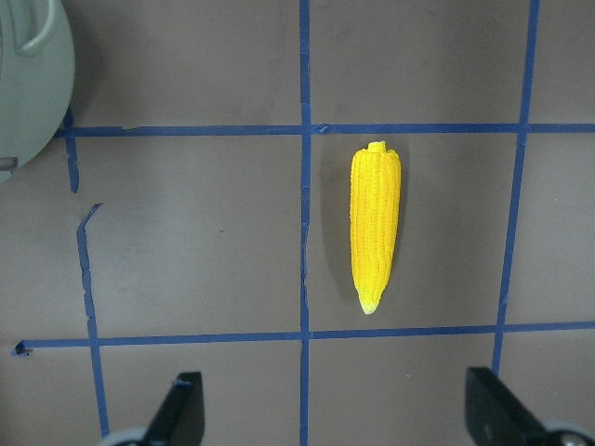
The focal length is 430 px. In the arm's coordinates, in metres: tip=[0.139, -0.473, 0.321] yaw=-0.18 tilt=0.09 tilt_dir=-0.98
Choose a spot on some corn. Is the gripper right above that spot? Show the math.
Corn: pixel (375, 164)
Spot straight below the gripper: (294, 228)
Error right in the picture ≈ 0.079 m
Error up in the picture ≈ 0.069 m
Picture right, in the arm's axes = (cos(yaw), sin(yaw)) = (cos(-0.18), sin(-0.18)) = (0.984, -0.179)
Picture up, in the arm's axes = (-sin(yaw), cos(yaw)) = (0.179, 0.984)
Move = error right × picture right + error up × picture up = 0.079 × (0.984, -0.179) + 0.069 × (0.179, 0.984) = (0.090, 0.054) m
Target = tip + move = (0.139, -0.473) + (0.090, 0.054) = (0.229, -0.419) m
Length of the move = √(0.090² + 0.054²) = 0.105 m
Lined up (within 0.02 m)? 0.105 ≥ 0.02, so no
